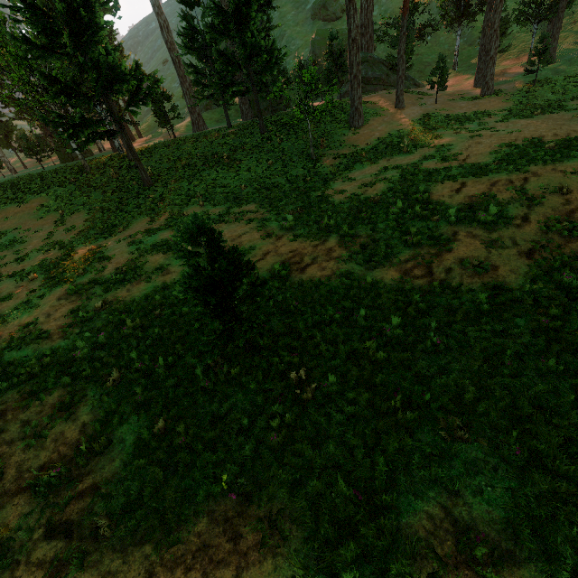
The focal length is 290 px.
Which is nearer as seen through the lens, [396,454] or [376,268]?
[396,454]

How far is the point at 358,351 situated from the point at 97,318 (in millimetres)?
9045

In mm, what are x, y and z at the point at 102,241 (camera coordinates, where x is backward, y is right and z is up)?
(-17000, -10970, 2789)

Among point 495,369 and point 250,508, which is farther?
point 495,369

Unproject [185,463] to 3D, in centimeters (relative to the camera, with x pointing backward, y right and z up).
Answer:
(-520, -186, -315)

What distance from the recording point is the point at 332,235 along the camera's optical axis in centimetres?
1154

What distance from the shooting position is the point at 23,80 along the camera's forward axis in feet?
61.4

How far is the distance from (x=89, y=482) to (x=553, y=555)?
7075 mm

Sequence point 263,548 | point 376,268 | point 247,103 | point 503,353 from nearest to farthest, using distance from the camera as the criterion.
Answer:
point 263,548 → point 503,353 → point 376,268 → point 247,103

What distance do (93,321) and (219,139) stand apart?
70.9 ft

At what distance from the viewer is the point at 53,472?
5477 millimetres

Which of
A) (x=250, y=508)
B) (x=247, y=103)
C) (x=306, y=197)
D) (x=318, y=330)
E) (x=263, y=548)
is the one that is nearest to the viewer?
(x=263, y=548)

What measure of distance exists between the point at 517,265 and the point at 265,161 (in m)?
18.1

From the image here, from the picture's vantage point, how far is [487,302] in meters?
7.01

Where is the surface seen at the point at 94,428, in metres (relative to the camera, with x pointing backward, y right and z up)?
(-6.26, -4.22, -3.02)

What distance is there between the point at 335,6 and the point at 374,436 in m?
66.5

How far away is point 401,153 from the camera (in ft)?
61.5

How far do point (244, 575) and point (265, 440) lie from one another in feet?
5.85

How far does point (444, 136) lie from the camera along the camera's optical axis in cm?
1950

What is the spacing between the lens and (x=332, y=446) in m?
4.91

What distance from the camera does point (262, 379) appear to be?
256 inches

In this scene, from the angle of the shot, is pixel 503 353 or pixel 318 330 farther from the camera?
pixel 318 330

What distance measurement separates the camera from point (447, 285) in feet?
26.0
